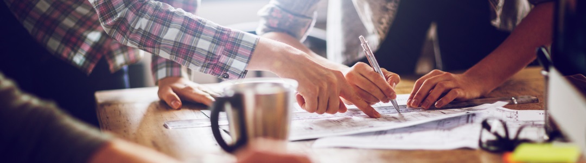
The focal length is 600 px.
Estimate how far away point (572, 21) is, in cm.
91.4
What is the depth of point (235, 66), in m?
1.415
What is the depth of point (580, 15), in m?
0.901
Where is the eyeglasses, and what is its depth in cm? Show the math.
Pixel: (502, 138)
Endpoints: (480, 136), (546, 134)
Size in the image = √((546 − 480)² + (136 − 134)²) = 66 px
True size ≈ 12.0 cm
Distance from the camera = focal length × true size ÷ size in the image = 600 × 12.0 ÷ 66 = 109.1 cm
